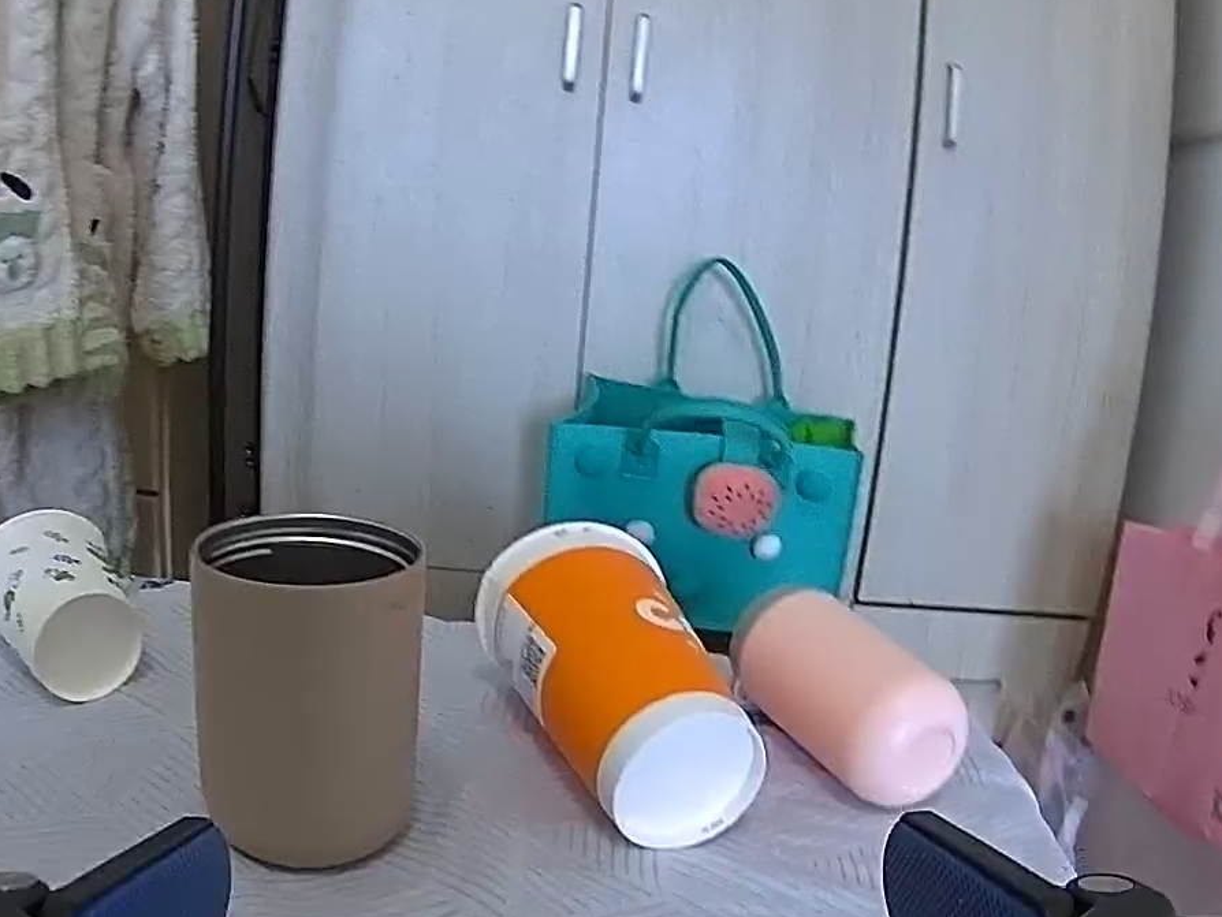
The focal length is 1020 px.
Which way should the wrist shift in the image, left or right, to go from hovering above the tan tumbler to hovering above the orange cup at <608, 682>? right
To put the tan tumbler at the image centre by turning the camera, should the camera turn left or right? left
